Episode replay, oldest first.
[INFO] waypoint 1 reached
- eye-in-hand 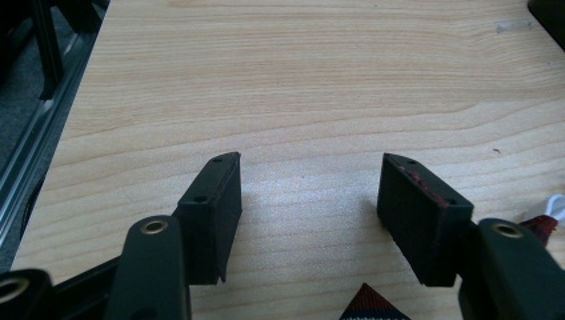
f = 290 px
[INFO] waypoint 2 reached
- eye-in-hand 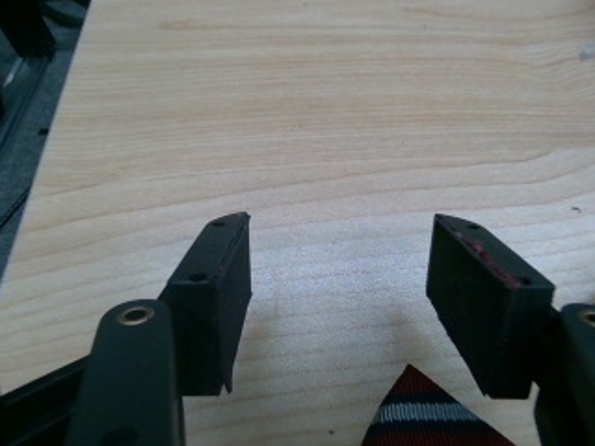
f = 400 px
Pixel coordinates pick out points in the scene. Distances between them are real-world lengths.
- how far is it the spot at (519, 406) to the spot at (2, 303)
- ~144 mm
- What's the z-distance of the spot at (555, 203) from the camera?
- ~135 mm
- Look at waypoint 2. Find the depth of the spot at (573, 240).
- ~128 mm
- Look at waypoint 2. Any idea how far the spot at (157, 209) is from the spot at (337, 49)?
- ~106 mm
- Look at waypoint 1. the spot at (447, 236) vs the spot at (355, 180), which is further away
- the spot at (355, 180)
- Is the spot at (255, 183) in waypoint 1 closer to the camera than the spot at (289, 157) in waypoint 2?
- yes
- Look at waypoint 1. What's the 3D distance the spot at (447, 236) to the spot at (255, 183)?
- ~68 mm
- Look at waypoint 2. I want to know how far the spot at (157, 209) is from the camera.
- ~135 mm
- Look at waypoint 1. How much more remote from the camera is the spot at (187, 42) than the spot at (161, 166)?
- ~38 mm
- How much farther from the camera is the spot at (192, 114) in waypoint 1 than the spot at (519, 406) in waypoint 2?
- 32 mm
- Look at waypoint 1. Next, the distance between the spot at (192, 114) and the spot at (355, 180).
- ~76 mm
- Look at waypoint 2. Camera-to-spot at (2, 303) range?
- ~118 mm
